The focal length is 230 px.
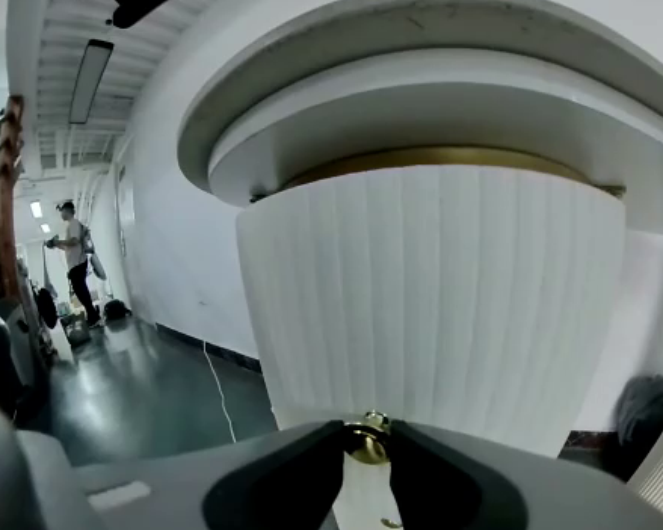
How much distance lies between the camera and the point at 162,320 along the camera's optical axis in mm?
2000

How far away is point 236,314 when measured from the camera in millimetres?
1202

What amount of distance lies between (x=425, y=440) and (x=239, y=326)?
4.250 ft

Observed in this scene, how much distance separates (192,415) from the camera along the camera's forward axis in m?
0.865

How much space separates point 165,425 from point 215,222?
1023 mm

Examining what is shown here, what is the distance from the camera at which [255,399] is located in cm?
94.6

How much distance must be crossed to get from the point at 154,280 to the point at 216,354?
1115mm

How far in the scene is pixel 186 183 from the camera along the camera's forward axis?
1329 millimetres

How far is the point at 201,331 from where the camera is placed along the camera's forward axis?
149.8 centimetres

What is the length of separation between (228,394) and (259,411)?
0.243 m

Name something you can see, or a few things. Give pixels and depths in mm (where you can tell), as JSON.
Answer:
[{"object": "dark bag", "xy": [654, 414]}, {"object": "small brass knob", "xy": [367, 440], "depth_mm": 84}]

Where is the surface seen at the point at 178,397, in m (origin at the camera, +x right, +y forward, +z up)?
(-0.847, 1.008, -0.663)

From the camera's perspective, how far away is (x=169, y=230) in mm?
1550

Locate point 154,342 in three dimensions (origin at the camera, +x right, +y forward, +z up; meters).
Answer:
(-1.658, 1.820, -0.629)

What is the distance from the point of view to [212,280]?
1.289 metres
